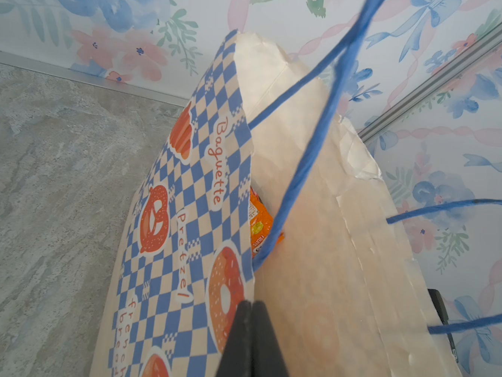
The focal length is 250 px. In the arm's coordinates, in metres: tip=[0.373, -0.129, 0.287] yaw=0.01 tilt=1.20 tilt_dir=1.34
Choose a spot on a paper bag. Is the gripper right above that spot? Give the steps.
Paper bag: at (179, 223)
Going straight down, the gripper lands at: (226, 323)
Error right in the image ≈ -0.016 m
Error up in the image ≈ 0.059 m
Image right, in the arm's axes = (cos(yaw), sin(yaw)) = (cos(0.01), sin(0.01)) = (1.000, 0.010)
Image up, in the arm's axes = (-sin(yaw), cos(yaw)) = (-0.010, 1.000)
Move = error right × image right + error up × image up = -0.016 × (1.000, 0.010) + 0.059 × (-0.010, 1.000) = (-0.017, 0.059) m
New position = tip + move = (0.373, -0.129) + (-0.017, 0.059) = (0.356, -0.070) m
Length of the move = √((-0.017)² + 0.059²) = 0.061 m
Lined up (within 0.02 m)? 0.061 ≥ 0.02, so no
